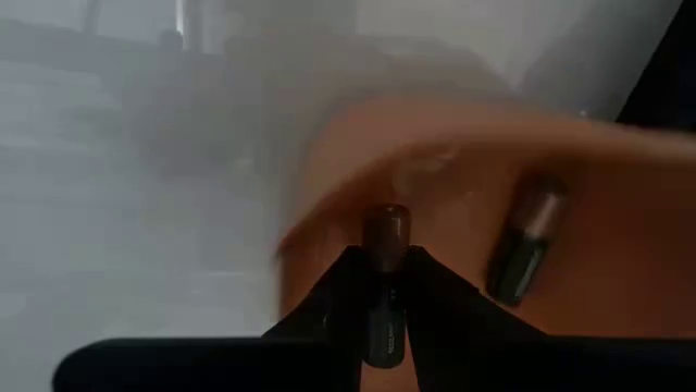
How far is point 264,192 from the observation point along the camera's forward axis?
0.396ft

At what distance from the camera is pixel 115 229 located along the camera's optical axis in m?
0.12

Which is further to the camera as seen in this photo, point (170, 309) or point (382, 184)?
point (170, 309)

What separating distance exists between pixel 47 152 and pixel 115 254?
41 millimetres

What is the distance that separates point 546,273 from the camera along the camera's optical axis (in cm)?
12.5

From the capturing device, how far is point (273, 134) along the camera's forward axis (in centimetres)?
11.0

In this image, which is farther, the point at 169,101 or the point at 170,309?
the point at 170,309

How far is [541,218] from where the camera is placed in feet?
0.37

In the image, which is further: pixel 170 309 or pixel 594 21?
pixel 170 309

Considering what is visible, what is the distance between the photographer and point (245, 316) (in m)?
0.15

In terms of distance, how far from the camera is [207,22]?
9.1 centimetres

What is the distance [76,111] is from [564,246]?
0.519 feet

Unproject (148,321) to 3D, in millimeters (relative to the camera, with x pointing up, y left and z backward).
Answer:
(-52, 85, -147)

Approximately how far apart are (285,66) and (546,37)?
77 mm

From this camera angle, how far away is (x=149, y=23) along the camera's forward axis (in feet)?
0.29

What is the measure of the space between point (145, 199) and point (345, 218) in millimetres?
67

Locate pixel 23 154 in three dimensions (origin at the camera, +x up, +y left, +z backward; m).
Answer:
(0.013, 0.097, -0.104)
